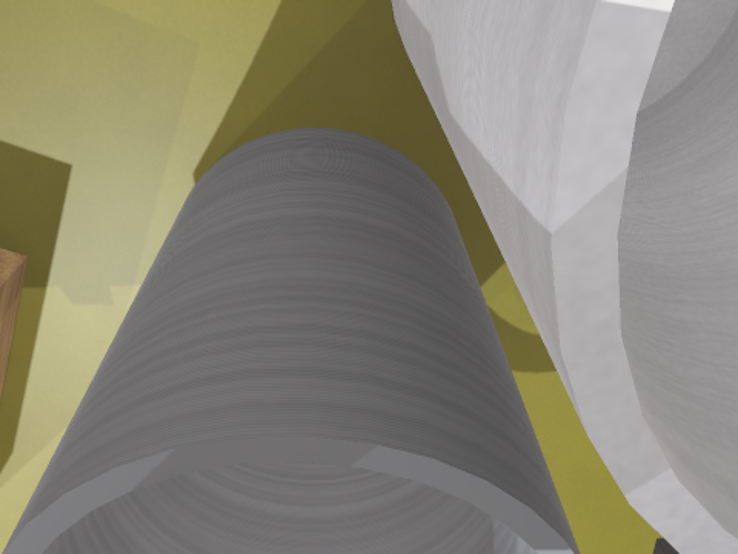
The mug seen at (303, 360) — depth, in centimetres?
=> 6.9 cm or so.
How far off is the spot at pixel (176, 13) from whoever took this picture, in centimetres?
=> About 12.9 cm.
Can you tell how far the spot at pixel (59, 222) is from the camera, in centimetres?
=> Roughly 14.9 cm from the viewpoint.
Report the depth value at the spot at pixel (122, 176). I need it in centimetres.
=> 14.4 cm or so.
what is distance of the spot at pixel (212, 60) to the camera
I need it in centimetres.
=> Around 13.4 cm.
What's the camera's distance to the spot at pixel (322, 177), in centimetres?
=> It's about 11.5 cm away.
